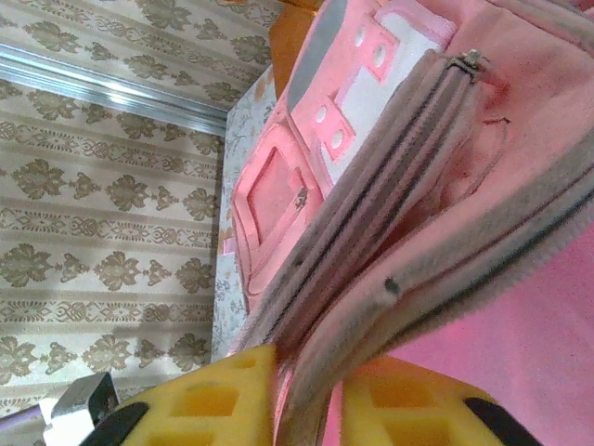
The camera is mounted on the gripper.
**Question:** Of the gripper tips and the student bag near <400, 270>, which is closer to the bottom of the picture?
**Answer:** the gripper tips

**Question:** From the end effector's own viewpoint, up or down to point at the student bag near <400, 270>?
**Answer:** up

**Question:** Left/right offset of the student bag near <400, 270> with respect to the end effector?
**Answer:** right 1.7 centimeters

